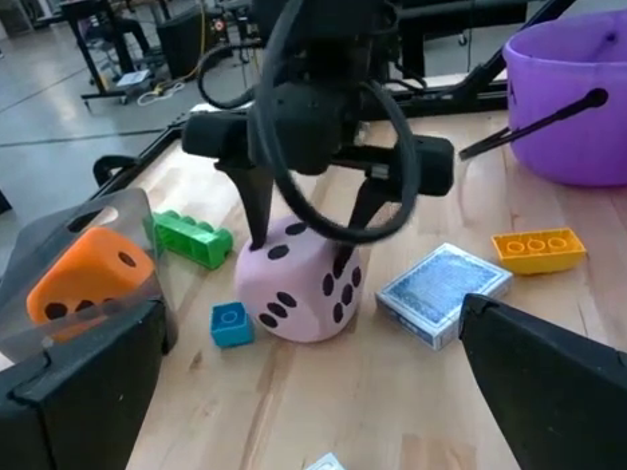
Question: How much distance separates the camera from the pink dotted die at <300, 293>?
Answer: 31.2 cm.

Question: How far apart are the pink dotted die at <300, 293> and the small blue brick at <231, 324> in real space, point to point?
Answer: 8.5 cm.

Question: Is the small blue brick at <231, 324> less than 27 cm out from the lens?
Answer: No.

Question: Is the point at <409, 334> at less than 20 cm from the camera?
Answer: No.

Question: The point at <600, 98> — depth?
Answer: 38.4 cm.

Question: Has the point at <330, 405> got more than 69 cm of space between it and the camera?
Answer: No.

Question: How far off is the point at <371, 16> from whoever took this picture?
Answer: 20.0 cm.

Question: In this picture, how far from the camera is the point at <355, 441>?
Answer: 28.7 cm.

